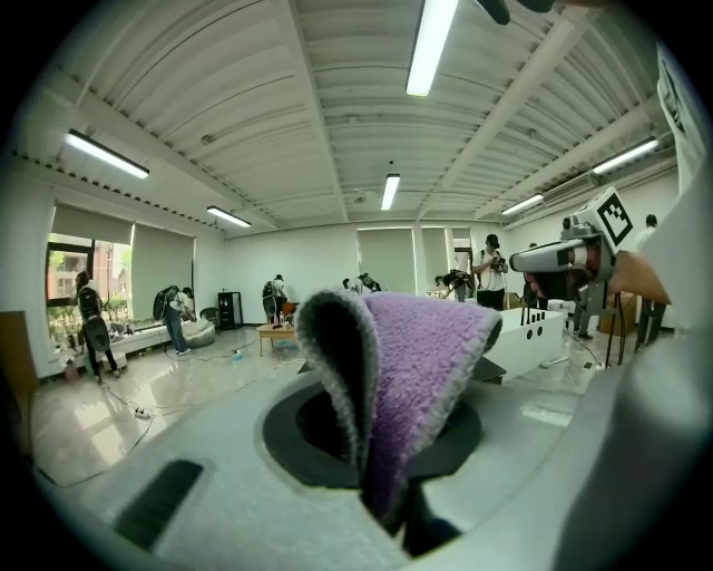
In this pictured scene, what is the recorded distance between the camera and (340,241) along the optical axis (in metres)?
4.354

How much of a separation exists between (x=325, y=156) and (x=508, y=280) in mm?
5376

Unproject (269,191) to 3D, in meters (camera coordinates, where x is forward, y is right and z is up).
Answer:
(2.681, -1.718, 1.645)

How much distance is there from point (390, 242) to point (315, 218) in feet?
6.830

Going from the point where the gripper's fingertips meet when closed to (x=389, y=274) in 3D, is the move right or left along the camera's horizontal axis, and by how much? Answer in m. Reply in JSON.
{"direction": "right", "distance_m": 0.721}

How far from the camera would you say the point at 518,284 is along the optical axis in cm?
393.9

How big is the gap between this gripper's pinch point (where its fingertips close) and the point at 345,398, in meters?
0.033

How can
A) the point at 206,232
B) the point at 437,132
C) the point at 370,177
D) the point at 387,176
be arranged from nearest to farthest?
1. the point at 437,132
2. the point at 387,176
3. the point at 370,177
4. the point at 206,232

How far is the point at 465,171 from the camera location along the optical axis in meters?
2.349

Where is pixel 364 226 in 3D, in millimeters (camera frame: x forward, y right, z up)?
(4358, 70, 1415)

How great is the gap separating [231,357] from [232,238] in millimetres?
3546

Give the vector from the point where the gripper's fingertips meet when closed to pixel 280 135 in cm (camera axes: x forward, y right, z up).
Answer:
(140.0, -97.3, 175.9)

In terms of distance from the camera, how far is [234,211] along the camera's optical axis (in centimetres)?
309.4

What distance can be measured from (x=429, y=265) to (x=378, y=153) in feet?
10.803

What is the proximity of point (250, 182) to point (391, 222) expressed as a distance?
340.8 centimetres

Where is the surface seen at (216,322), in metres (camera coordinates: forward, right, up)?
(3.604, -3.857, -1.130)

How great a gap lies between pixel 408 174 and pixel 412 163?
313 millimetres

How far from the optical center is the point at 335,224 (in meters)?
4.333

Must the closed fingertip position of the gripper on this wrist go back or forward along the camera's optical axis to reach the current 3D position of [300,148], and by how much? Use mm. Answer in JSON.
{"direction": "forward", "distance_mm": 1692}

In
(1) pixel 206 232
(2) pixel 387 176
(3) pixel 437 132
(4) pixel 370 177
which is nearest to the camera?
(3) pixel 437 132

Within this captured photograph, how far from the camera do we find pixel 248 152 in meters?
1.640

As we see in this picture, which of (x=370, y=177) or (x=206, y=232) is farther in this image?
(x=206, y=232)

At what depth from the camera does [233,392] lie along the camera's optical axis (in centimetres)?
132.1

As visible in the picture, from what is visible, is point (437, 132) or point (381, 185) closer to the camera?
point (437, 132)

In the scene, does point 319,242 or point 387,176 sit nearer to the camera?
point 387,176

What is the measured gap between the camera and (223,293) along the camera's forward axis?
3857 mm

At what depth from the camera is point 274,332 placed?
2.382m
